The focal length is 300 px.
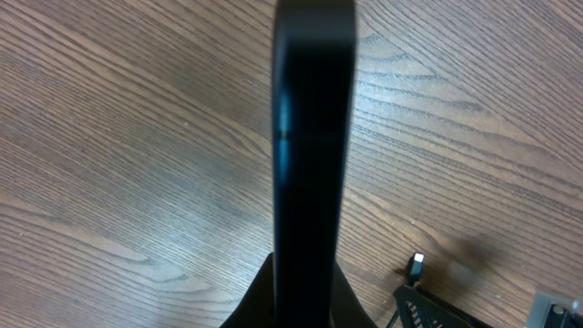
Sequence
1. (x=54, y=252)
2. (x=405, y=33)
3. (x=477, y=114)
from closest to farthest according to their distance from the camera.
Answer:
(x=405, y=33) < (x=477, y=114) < (x=54, y=252)

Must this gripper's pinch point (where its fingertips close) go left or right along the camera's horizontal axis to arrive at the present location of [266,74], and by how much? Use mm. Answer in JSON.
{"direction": "left", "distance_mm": 21}

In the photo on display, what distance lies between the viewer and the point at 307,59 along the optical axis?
4.2 centimetres

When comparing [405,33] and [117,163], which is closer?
[405,33]

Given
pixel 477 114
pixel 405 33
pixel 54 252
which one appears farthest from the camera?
pixel 54 252

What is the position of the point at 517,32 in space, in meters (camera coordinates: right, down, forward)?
(0.189, -0.111, 0.246)

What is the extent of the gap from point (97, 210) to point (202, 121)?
13.4 cm

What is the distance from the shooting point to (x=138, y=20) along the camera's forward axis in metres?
0.234

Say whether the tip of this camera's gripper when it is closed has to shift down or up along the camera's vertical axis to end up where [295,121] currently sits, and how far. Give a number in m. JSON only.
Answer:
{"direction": "up", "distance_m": 0.040}

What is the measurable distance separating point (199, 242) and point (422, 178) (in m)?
0.222

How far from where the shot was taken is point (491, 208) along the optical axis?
28.9 cm

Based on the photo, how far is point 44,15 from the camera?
9.08 inches

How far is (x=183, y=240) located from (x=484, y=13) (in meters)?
0.332

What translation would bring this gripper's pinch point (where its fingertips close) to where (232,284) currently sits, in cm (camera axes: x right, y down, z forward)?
(-6.0, 8.9, 20.7)

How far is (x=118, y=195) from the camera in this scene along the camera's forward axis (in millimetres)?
272

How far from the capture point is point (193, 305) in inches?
12.12

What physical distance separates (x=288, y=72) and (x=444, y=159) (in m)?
0.272

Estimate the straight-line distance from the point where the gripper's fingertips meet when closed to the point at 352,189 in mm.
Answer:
192

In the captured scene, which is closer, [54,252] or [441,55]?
[441,55]

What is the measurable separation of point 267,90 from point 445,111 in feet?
0.521

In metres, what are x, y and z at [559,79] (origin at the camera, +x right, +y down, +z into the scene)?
(0.235, -0.075, 0.257)

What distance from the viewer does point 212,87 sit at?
0.249 m

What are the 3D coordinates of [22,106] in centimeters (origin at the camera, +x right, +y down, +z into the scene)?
(-22.9, -4.9, 24.8)

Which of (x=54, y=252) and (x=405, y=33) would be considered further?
(x=54, y=252)

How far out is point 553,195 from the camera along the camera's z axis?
0.288 metres

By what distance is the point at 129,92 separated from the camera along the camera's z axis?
0.248 meters

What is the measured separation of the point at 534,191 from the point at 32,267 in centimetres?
49.9
